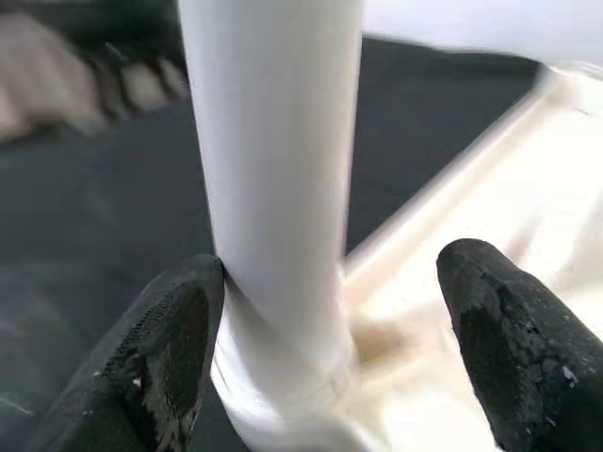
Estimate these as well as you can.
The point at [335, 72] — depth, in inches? 2.8 inches
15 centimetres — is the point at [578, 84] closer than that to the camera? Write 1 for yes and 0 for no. 0
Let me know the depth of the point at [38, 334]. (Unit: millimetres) 224 millimetres
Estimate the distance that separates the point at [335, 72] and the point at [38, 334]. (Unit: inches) 9.5 inches
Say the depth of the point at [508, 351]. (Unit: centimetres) 6.7 centimetres
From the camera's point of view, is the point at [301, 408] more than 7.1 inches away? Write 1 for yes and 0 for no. 0
